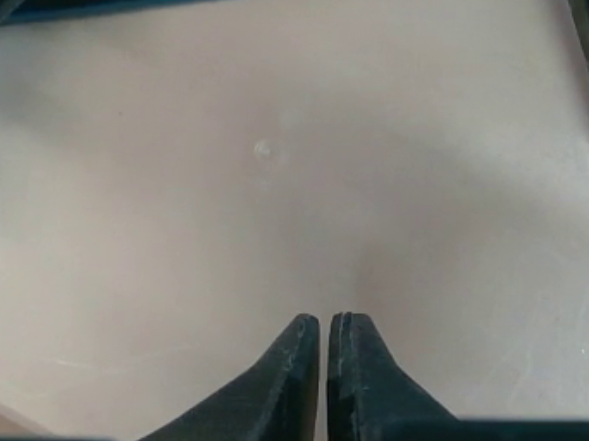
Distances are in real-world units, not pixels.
Distance (point (145, 88), point (152, 374)): 82 mm
range to point (157, 133): 199 mm
est. distance point (85, 93) to point (300, 99): 64 mm
measured depth of point (217, 360): 193 mm
point (162, 81) distance from point (217, 360): 81 mm
